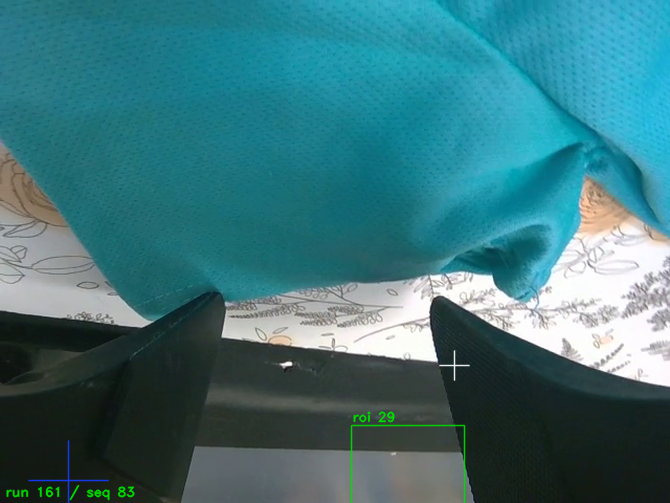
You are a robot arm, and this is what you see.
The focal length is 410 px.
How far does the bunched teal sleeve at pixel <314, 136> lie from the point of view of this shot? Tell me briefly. That's 101 mm.
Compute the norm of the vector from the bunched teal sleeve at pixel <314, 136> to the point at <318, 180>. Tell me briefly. Around 13 mm, point to point.
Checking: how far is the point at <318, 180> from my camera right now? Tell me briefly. Somewhere near 109 mm.
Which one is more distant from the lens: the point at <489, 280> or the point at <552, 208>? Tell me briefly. The point at <489, 280> is further away.
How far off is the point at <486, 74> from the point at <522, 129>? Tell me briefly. The distance is about 18 mm.
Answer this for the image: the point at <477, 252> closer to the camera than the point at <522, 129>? No.
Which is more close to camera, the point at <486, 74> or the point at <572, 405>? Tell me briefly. Pretty sure it's the point at <572, 405>.
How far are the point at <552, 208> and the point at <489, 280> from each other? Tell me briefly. Straight line: 64 mm.
